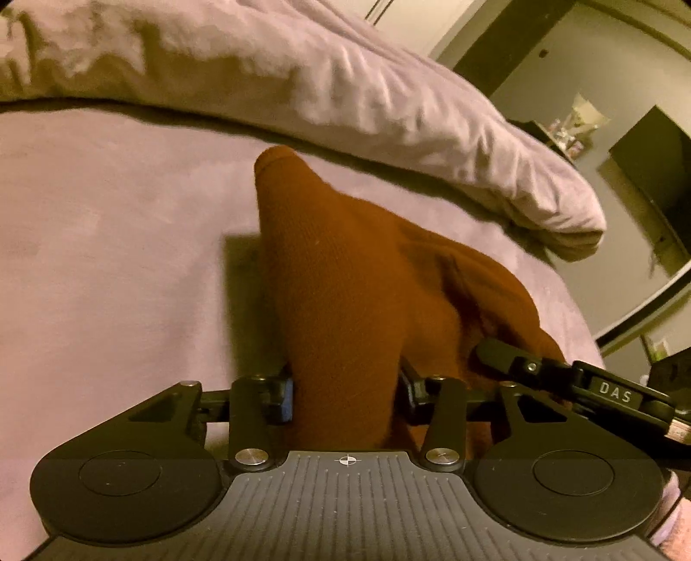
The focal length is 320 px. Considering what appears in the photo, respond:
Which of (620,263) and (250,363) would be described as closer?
(250,363)

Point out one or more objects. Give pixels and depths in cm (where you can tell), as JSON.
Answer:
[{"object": "rust-orange knit garment", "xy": [346, 280]}, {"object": "dark TV", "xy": [660, 172]}, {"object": "rumpled lilac duvet", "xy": [346, 86], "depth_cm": 31.4}, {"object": "lilac bed sheet", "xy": [107, 259], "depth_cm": 17.7}]

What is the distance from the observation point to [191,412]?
7.5cm

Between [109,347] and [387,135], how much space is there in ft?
1.186

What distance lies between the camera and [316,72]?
0.291m

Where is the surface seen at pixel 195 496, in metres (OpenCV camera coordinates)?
(-0.028, 0.040, 0.046)

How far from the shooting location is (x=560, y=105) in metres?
1.867

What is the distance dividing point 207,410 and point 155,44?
333mm

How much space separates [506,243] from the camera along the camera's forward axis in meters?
0.492

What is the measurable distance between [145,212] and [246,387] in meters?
0.193

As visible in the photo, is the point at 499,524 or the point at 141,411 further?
the point at 141,411

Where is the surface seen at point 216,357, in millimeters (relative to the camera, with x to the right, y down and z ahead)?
(-80, 45, 184)

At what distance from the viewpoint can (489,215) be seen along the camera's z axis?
0.521 m

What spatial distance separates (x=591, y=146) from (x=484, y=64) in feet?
5.884

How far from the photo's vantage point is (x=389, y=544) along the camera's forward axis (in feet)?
0.128

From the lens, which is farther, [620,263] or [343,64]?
[620,263]

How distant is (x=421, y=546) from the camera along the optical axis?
38mm

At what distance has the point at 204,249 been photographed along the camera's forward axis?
0.223 meters
